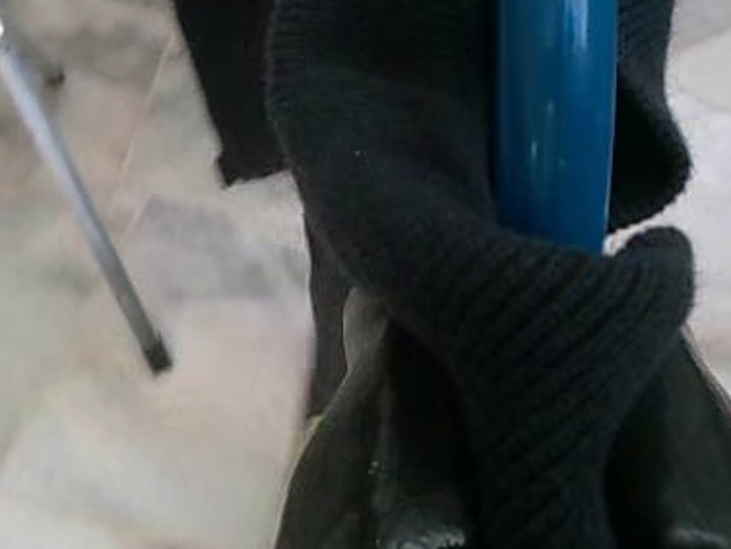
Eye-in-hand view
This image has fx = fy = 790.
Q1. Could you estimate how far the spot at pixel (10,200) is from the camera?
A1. Approximately 96.0 cm

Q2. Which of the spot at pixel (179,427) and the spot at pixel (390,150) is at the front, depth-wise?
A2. The spot at pixel (390,150)

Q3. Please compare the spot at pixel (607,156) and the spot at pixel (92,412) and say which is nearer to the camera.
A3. The spot at pixel (607,156)

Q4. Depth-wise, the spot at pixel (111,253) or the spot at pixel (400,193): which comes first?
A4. The spot at pixel (400,193)

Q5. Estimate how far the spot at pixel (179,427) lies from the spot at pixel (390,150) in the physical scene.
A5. Approximately 79.5 cm

